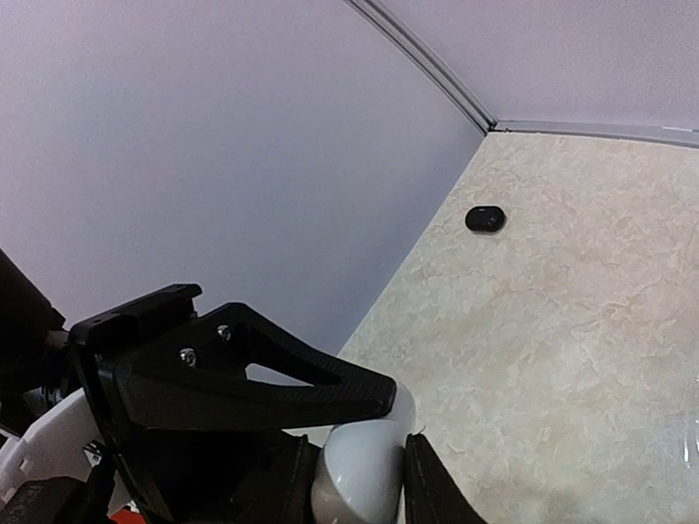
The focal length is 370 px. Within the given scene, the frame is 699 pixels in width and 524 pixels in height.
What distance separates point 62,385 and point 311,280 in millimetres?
528

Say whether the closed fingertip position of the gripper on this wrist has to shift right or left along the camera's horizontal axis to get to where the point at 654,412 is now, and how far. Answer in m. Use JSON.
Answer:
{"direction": "right", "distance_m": 0.256}

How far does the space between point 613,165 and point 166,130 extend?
0.629 metres

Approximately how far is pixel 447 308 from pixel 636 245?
26.5 cm

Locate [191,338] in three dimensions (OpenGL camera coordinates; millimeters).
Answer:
(-54, -27, -117)

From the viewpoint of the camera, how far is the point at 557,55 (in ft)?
1.261

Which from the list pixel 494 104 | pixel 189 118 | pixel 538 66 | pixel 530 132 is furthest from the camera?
pixel 494 104

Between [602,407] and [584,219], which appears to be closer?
[602,407]

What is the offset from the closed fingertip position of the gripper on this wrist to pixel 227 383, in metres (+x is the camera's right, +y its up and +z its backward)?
(-0.037, 0.017, -0.007)

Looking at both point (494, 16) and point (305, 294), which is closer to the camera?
point (494, 16)

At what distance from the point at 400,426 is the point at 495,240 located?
445 millimetres

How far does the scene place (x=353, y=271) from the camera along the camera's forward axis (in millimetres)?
673

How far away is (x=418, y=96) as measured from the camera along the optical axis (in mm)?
623

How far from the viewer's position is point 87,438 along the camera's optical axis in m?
0.104

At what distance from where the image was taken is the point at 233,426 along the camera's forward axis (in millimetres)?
97

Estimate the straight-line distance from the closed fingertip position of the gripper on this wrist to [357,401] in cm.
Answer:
1.5

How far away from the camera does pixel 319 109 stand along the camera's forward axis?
0.572 meters

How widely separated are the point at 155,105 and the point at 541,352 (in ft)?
2.016

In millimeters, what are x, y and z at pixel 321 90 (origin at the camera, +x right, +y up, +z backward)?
(-48, 278, -563)

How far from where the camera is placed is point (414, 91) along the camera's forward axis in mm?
617

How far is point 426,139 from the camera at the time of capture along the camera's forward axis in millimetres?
650

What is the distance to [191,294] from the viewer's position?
150mm

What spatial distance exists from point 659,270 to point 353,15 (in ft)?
1.909

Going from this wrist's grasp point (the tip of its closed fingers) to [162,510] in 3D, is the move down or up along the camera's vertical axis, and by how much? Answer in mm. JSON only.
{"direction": "down", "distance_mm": 41}

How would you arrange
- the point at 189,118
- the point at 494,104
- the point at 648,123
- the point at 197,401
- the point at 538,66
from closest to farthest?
the point at 197,401
the point at 648,123
the point at 538,66
the point at 189,118
the point at 494,104

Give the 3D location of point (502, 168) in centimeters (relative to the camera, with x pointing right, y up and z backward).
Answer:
(24.3, 14.7, -55.2)

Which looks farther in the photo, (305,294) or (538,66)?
(305,294)
